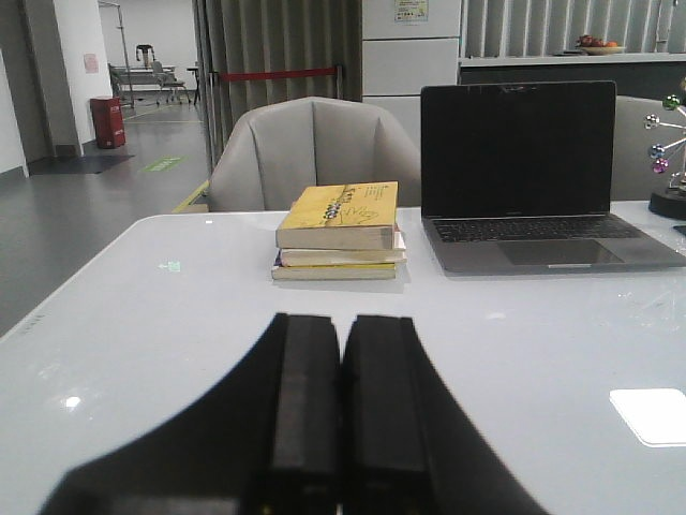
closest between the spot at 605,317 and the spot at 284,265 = spot at 605,317
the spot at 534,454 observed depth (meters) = 0.365
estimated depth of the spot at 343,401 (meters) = 0.088
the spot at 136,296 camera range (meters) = 0.617
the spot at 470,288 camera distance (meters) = 0.612
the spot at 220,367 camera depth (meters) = 0.473
